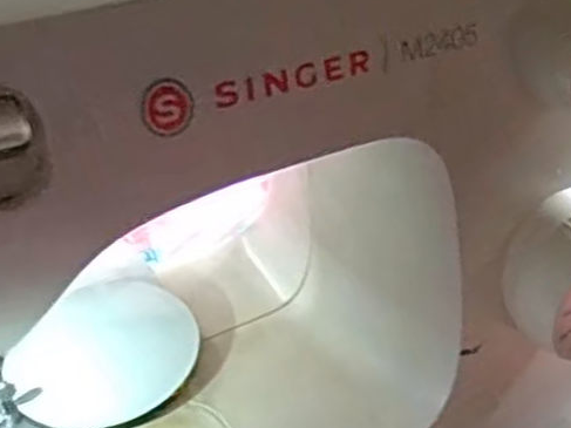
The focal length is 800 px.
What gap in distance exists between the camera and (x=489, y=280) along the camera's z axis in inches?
12.34

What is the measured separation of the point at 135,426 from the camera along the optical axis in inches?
12.85

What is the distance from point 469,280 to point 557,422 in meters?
0.118

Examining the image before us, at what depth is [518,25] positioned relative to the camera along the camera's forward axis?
0.886 ft

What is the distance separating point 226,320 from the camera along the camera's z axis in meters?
0.372

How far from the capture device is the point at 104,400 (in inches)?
13.20

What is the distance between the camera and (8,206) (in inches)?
8.89

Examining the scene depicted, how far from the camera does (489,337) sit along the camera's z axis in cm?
31.9

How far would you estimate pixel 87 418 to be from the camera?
331 mm

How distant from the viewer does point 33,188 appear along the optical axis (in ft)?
0.747

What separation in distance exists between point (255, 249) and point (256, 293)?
0.029m

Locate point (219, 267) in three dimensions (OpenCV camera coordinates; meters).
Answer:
(-0.030, 0.026, 0.400)

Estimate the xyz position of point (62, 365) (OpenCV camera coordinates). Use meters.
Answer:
(-0.086, 0.061, 0.345)

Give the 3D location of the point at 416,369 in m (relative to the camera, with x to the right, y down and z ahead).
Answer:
(0.054, 0.064, 0.325)

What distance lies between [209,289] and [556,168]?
0.565 feet
